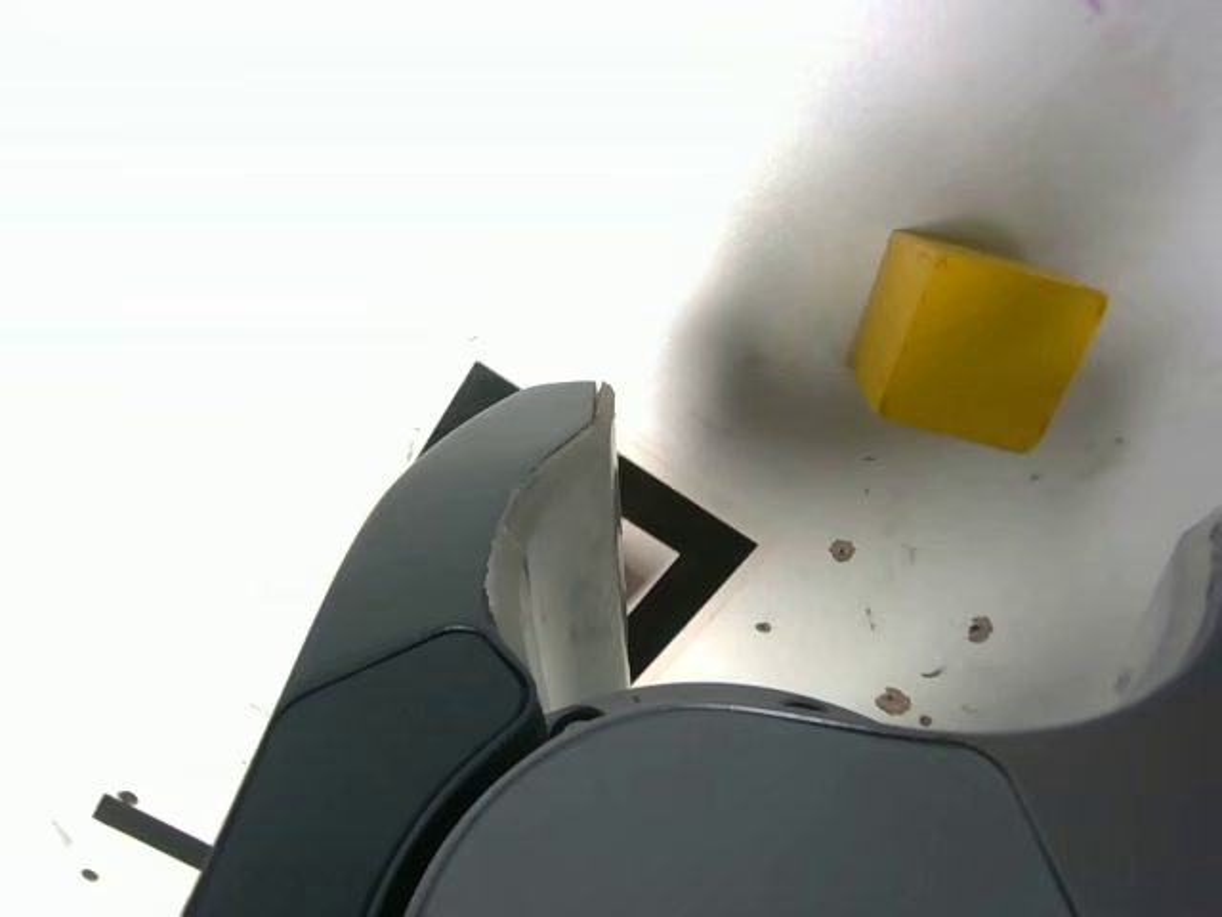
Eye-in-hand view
The real width of the yellow cube at (974, 339) is roughly 5.1 cm.
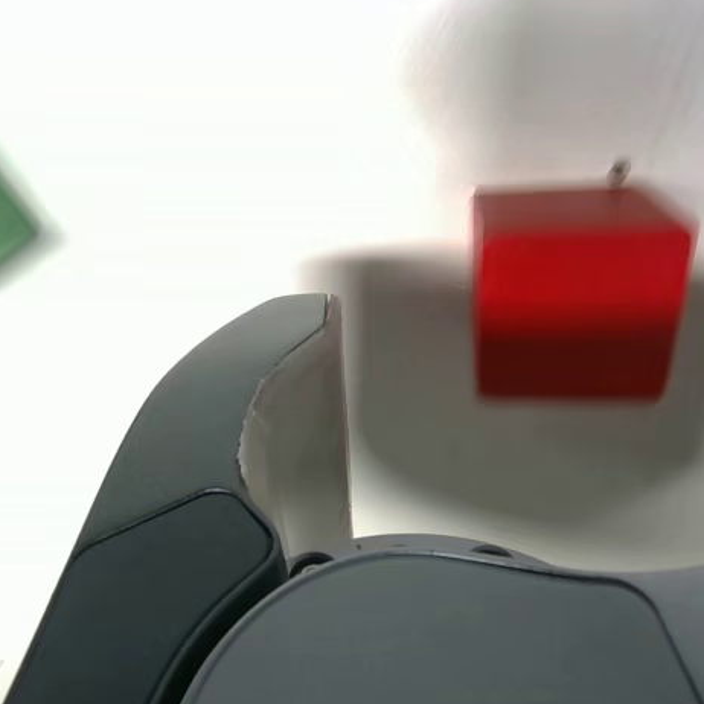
The real width of the red cube at (579, 270) is roughly 4.1 cm.
